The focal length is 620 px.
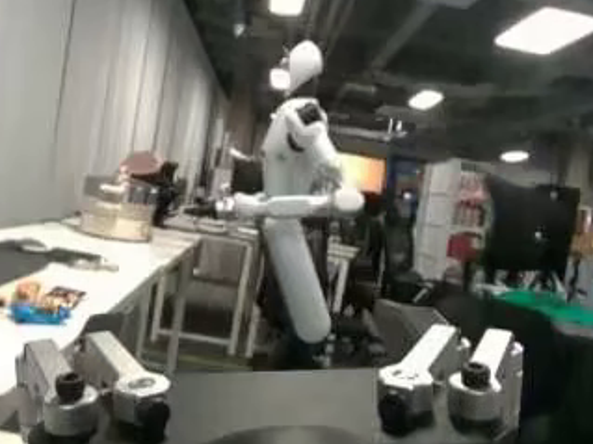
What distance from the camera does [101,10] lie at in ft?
15.562

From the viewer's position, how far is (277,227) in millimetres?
2239

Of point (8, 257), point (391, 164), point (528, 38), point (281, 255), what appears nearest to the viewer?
point (8, 257)

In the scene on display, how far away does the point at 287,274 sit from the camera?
7.462ft

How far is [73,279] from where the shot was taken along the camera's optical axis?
1.385 metres

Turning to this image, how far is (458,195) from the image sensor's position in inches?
205.32

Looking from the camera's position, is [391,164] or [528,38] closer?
[528,38]

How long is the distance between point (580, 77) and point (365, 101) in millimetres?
2658

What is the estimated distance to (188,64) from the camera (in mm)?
8691

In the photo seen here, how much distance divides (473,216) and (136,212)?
3708 mm

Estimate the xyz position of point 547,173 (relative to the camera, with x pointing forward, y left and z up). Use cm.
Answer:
(791.5, -317.4, 61.1)

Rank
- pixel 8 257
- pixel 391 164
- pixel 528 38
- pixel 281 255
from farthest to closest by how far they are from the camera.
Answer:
pixel 391 164
pixel 528 38
pixel 281 255
pixel 8 257

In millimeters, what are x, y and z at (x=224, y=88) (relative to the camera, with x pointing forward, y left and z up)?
(8666, 1027, 1882)

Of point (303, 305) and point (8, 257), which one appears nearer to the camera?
point (8, 257)

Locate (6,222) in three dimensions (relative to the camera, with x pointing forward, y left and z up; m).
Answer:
(3.683, 1.768, 0.000)

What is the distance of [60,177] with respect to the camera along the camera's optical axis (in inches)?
175.53

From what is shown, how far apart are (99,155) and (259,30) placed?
387.9cm

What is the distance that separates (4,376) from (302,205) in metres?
1.394

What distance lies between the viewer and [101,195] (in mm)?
2251

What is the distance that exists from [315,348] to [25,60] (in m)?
2.515

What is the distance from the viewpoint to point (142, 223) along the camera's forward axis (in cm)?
226.3

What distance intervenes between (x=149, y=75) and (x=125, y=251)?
5.103 m

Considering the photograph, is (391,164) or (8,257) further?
(391,164)
